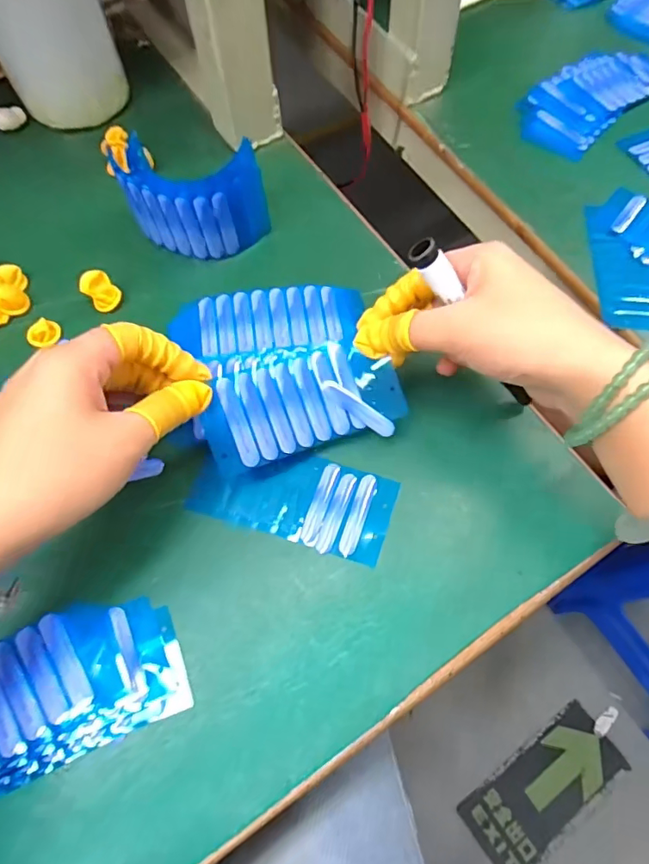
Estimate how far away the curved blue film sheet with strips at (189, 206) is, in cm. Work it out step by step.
Endpoints: (124, 194), (266, 194)
True size ≈ 9.9 cm
Apparent size = 266 - 124 = 142 px
Focal length ≈ 510 px
Distance from the camera = focal length · true size / apparent size = 510 · 9.9 / 142 = 35.6 cm
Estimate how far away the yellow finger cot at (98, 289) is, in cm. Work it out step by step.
Endpoints: (84, 272), (116, 309)
True size ≈ 3.4 cm
Apparent size = √((116 - 84)² + (309 - 272)²) = 49 px
Distance from the camera = focal length · true size / apparent size = 510 · 3.4 / 49 = 35.4 cm
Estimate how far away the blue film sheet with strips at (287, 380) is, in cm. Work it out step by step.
Endpoints: (194, 431), (398, 379)
True size ≈ 13.1 cm
Apparent size = √((398 - 194)² + (431 - 379)²) = 211 px
Distance from the camera = focal length · true size / apparent size = 510 · 13.1 / 211 = 31.7 cm
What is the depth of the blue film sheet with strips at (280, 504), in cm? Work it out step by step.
Endpoints: (204, 466), (388, 527)
True size ≈ 11.8 cm
Apparent size = √((388 - 204)² + (527 - 466)²) = 194 px
Distance from the camera = focal length · true size / apparent size = 510 · 11.8 / 194 = 31.0 cm
